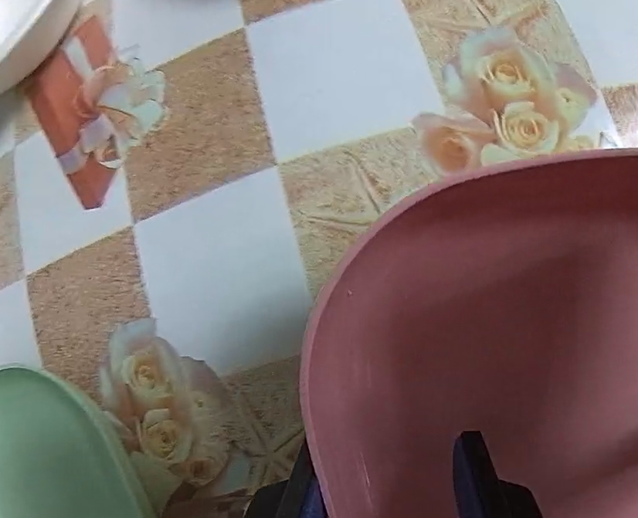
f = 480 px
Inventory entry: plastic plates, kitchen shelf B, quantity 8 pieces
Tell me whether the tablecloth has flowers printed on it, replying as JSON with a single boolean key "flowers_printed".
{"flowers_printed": true}
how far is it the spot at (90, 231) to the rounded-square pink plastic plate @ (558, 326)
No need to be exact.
About 19 centimeters.
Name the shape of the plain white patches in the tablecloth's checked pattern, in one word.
Square
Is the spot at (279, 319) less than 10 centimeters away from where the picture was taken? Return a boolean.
False
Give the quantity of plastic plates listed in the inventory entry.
8 pieces
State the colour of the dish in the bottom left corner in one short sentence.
The dish in the bottom left corner is light green.
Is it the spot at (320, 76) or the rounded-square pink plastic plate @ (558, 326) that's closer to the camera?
The rounded-square pink plastic plate @ (558, 326).
